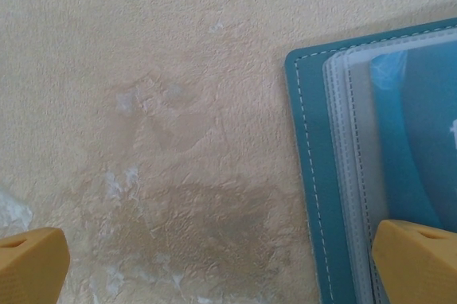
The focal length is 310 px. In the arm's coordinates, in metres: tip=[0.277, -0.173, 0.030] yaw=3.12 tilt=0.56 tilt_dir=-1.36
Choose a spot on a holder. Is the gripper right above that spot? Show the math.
Holder: at (307, 174)
Going straight down, the gripper lands at: (224, 225)
Offset right in the picture ≈ 0.029 m
Offset up in the picture ≈ 0.019 m
Picture right, in the arm's axes = (cos(yaw), sin(yaw)) = (cos(3.12), sin(3.12)) = (-1.000, 0.022)
Picture up, in the arm's axes = (-sin(yaw), cos(yaw)) = (-0.022, -1.000)
Move = offset right × picture right + offset up × picture up = 0.029 × (-1.000, 0.022) + 0.019 × (-0.022, -1.000) = (-0.029, -0.018) m
Target = tip + move = (0.277, -0.173) + (-0.029, -0.018) = (0.248, -0.191) m
Distance to move = √((-0.029)² + (-0.018)²) = 0.034 m
Lined up (within 0.02 m)? 0.034 ≥ 0.02, so no
